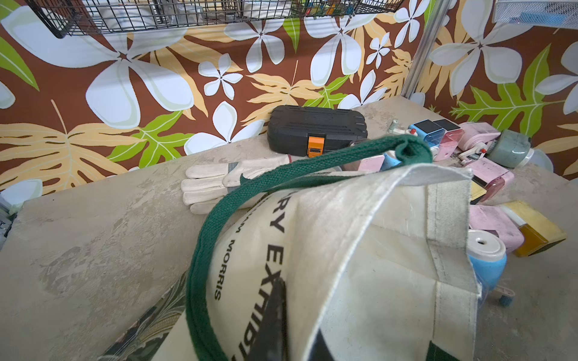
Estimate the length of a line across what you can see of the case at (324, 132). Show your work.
True size ~ 23.5 cm
Edges: (267, 129), (367, 135)
Size in the image = sqrt((367 - 267)**2 + (135 - 129)**2) = 100 px
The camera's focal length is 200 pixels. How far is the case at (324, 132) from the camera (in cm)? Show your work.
Depth = focal length * true size / size in the image = 200 * 23.5 / 100 = 47.0 cm
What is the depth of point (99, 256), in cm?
33.2
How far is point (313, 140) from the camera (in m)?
0.472
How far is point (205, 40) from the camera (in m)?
0.408
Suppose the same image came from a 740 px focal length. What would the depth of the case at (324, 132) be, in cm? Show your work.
Depth = focal length * true size / size in the image = 740 * 23.5 / 100 = 173.9 cm
